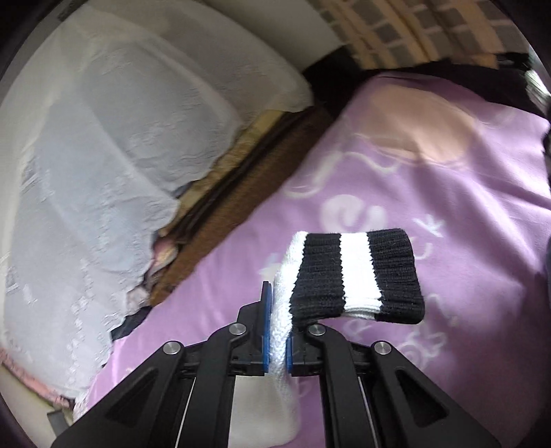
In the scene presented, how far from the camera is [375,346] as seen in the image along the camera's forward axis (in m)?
0.066

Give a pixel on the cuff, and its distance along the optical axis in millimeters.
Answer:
(359, 276), 102 millimeters

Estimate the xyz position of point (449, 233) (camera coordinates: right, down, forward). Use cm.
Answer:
(12.4, 0.0, 11.4)

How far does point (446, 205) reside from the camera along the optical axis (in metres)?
0.124

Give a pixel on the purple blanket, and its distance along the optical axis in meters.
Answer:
(447, 206), 0.123 meters

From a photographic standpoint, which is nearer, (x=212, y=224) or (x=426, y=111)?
(x=426, y=111)

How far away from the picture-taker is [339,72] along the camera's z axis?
0.397 m

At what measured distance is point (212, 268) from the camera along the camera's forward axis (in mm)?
277

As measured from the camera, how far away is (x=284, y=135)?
49.0 cm

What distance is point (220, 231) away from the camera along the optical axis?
1.641 ft

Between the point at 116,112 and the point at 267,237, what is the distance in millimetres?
486

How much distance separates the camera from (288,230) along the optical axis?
222 mm

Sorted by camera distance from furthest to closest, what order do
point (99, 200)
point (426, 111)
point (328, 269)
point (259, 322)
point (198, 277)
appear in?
point (99, 200)
point (198, 277)
point (426, 111)
point (328, 269)
point (259, 322)

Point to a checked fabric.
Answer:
(414, 30)

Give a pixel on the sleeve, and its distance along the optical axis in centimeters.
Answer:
(278, 331), 8.6 centimeters

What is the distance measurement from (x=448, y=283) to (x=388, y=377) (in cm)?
9.1

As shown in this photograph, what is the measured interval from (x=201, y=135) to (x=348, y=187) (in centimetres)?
37.0

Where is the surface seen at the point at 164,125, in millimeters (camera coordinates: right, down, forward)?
(-254, -243, 384)

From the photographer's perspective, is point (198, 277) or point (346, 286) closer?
point (346, 286)

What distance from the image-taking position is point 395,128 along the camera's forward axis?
0.628 feet
